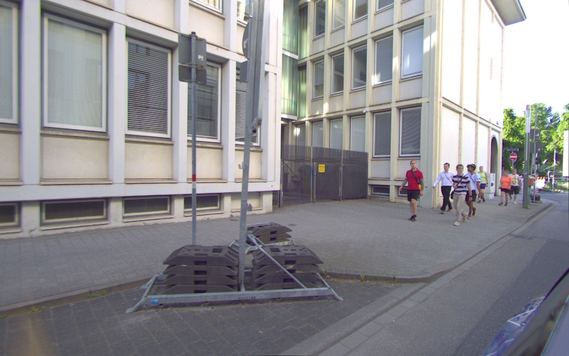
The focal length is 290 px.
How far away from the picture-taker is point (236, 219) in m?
7.49

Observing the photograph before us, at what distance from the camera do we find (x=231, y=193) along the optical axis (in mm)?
7916

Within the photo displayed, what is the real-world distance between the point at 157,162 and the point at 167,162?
223mm

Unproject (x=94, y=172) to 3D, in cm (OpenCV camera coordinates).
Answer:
(-361, -4, 572)

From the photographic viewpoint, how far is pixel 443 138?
12.0 metres

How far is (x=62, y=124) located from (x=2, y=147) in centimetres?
93

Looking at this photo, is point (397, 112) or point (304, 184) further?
point (397, 112)

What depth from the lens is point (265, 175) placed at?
332 inches

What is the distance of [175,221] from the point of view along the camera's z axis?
260 inches

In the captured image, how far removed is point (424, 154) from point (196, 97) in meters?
10.4

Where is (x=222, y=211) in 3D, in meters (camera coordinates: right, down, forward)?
(-1.49, 0.91, 7.51)

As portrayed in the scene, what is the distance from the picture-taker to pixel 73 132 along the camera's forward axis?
216 inches

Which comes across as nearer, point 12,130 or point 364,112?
point 12,130

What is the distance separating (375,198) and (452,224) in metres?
4.87

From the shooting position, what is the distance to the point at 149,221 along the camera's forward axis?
6333 mm

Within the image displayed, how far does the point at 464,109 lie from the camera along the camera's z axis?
1371 centimetres

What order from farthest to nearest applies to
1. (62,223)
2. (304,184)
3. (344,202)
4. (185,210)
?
(344,202)
(304,184)
(185,210)
(62,223)

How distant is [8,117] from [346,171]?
421 inches

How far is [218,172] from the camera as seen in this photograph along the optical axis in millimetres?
7556

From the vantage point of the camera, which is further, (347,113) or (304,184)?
(347,113)

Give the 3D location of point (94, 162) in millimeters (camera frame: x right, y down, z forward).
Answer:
(-3605, -228, 5706)

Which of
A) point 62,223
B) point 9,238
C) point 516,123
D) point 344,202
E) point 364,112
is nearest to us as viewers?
point 9,238

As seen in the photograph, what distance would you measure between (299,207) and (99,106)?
6.25 m
